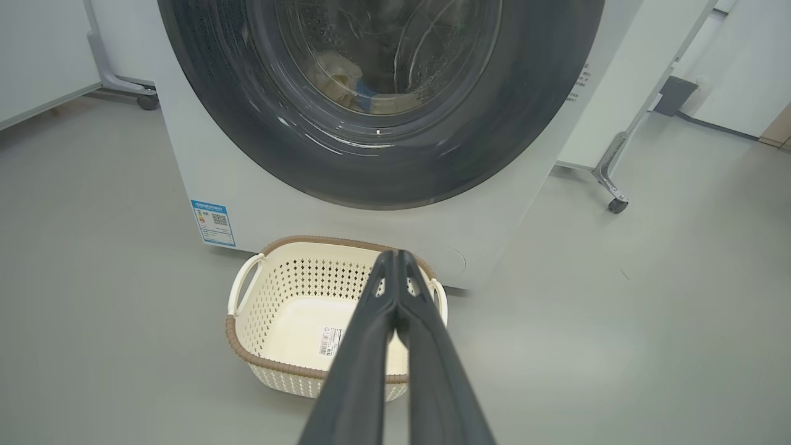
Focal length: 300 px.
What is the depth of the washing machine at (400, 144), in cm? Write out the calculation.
Physical size ≈ 59.6 cm
Edges: (172, 144), (563, 144)
Apparent size = 563 - 172 = 391 px
Depth = focal length × physical size / apparent size = 300 × 59.6 / 391 = 45.7 cm
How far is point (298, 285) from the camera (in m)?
0.58
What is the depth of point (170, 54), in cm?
38.6
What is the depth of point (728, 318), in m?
0.75
